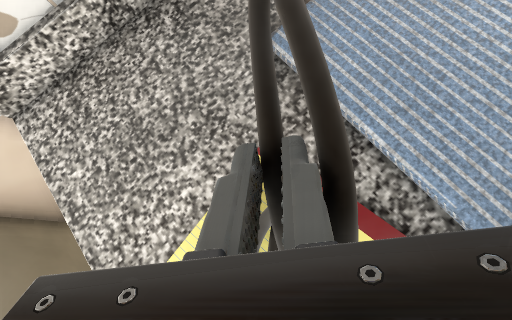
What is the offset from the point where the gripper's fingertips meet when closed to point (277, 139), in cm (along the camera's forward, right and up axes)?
(0.1, 0.3, 0.9)

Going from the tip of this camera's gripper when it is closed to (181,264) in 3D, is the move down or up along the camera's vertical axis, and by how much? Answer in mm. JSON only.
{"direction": "down", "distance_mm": 26}

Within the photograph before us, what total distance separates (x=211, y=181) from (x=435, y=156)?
0.24m

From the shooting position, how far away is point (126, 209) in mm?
367

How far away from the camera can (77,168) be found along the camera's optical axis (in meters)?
0.40

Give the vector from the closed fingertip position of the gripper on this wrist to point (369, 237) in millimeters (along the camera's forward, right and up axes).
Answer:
(145, 105, -79)

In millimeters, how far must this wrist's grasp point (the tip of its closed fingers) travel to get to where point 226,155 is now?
212

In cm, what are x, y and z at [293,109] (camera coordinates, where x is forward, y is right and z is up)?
(35.9, 4.5, 6.1)

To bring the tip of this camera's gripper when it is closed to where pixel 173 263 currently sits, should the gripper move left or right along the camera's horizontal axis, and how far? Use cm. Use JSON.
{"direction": "left", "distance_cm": 2.8}

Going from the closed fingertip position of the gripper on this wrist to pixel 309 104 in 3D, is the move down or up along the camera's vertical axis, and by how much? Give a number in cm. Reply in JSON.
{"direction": "up", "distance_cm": 2.3}

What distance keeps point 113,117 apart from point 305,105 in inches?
10.26

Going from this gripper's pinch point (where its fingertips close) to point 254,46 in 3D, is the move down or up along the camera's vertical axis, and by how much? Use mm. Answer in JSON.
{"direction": "up", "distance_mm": 65}

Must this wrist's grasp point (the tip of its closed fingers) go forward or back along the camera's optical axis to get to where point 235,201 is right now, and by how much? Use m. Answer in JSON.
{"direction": "back", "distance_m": 0.045}

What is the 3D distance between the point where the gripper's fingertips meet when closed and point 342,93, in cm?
20.6

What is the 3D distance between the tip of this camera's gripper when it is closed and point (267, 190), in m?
0.02

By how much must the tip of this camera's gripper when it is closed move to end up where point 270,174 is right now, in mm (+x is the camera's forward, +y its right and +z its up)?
(-5, -1, -9)

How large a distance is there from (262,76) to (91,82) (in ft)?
1.20

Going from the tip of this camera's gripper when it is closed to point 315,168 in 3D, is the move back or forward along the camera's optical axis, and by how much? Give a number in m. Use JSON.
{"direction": "back", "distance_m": 0.038}

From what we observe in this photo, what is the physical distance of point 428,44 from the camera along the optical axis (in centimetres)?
32.1

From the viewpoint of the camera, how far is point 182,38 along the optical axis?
42.1cm
